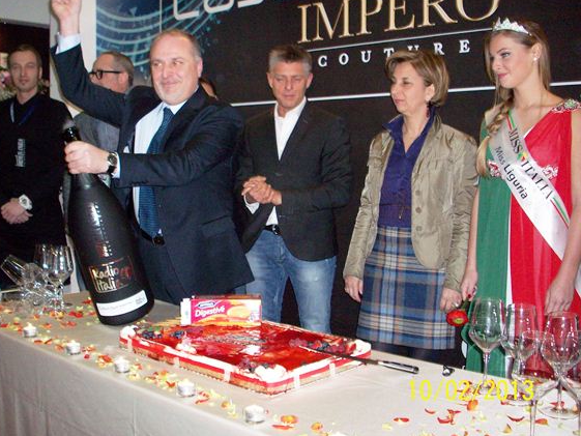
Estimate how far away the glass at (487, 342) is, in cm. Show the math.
Edge pixels: (486, 298), (486, 392)
Actual size ≈ 21.8 cm
Size in pixels = 392 − 298 = 94 px
Focal length ≈ 710 px
Depth = focal length × actual size ÷ size in pixels = 710 × 21.8 ÷ 94 = 164.7 cm
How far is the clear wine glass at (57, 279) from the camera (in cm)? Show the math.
Edge pixels: (57, 246), (60, 309)
Actual size ≈ 22.3 cm
Size in pixels = √((60 − 57)² + (309 − 246)²) = 63 px
Depth = focal length × actual size ÷ size in pixels = 710 × 22.3 ÷ 63 = 251.3 cm
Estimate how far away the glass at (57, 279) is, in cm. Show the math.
Edge pixels: (57, 246), (60, 309)
Actual size ≈ 22.3 cm
Size in pixels = √((60 − 57)² + (309 − 246)²) = 63 px
Depth = focal length × actual size ÷ size in pixels = 710 × 22.3 ÷ 63 = 251.3 cm
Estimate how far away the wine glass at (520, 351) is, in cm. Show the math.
Edge pixels: (524, 304), (510, 404)
Actual size ≈ 22.4 cm
Size in pixels = √((524 − 510)² + (404 − 304)²) = 101 px
Depth = focal length × actual size ÷ size in pixels = 710 × 22.4 ÷ 101 = 157.5 cm
